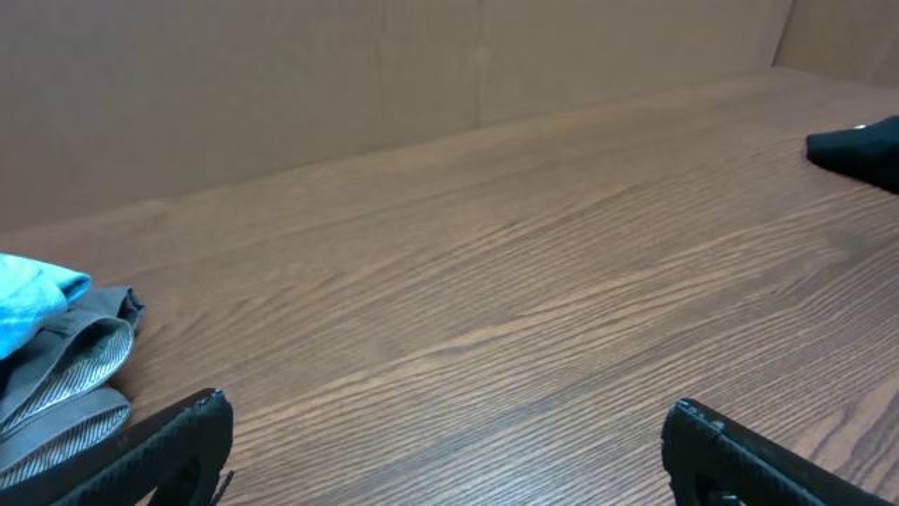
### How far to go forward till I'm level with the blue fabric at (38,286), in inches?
about 5.5 inches

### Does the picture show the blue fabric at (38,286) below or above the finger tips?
above

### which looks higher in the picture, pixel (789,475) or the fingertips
the fingertips

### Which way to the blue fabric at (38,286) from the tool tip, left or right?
left

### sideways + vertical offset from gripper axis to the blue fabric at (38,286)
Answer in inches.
left 8.7 inches, down 2.0 inches

